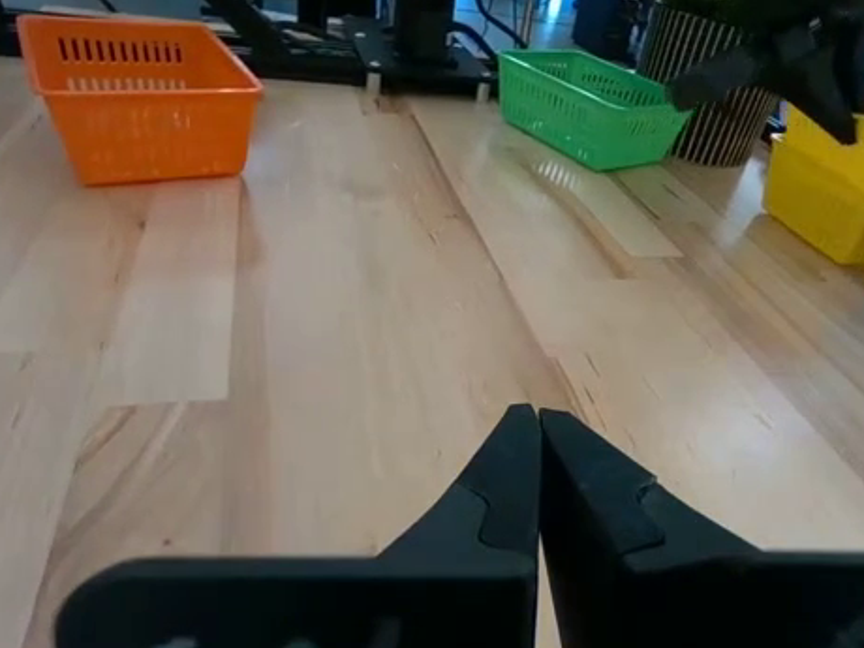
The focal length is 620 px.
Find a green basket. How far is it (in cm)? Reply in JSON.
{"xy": [581, 102], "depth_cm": 47.2}
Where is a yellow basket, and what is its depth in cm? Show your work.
Location: (817, 203)
Opposite edges: (805, 240), (839, 175)
Size in pixels = sqrt((839 - 805)**2 + (240 - 175)**2) = 73 px
Physical size ~ 5.2 cm
Depth = focal length * physical size / size in pixels = 620 * 5.2 / 73 = 44.2 cm
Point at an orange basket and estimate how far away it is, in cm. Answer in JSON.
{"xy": [130, 119], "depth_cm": 32.6}
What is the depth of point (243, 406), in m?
0.231
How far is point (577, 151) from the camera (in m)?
0.496
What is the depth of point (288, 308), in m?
0.284
